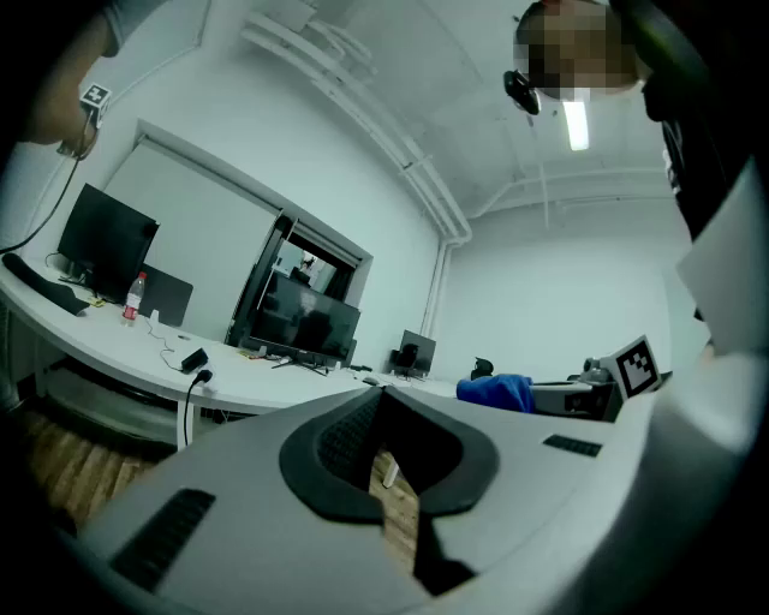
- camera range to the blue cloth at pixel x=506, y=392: 18.6 cm
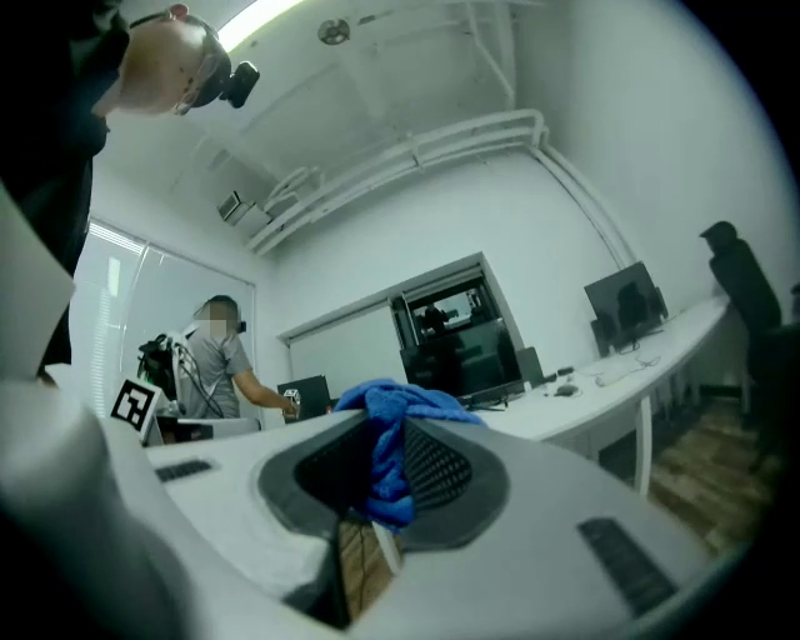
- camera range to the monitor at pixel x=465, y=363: 97.0 cm
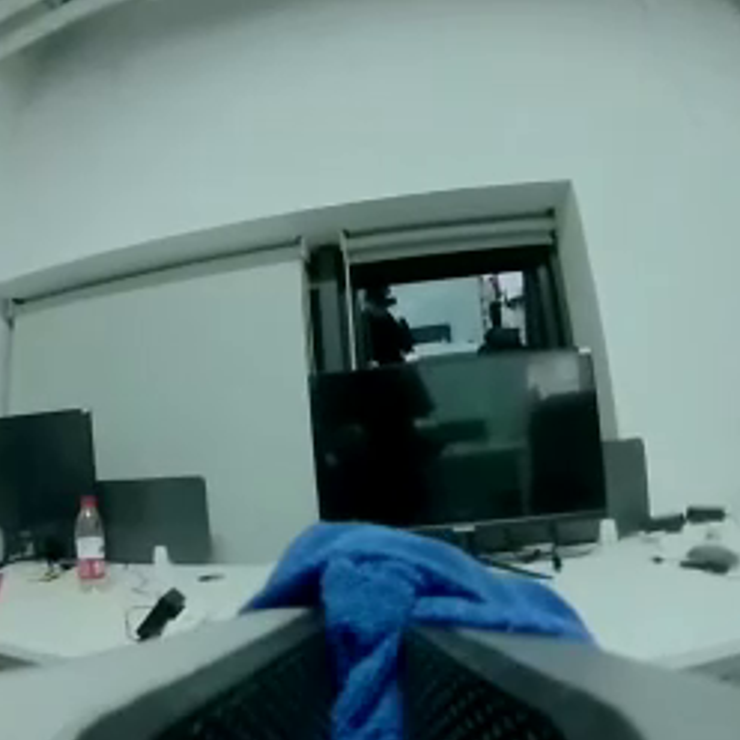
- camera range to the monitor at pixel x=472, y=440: 92.1 cm
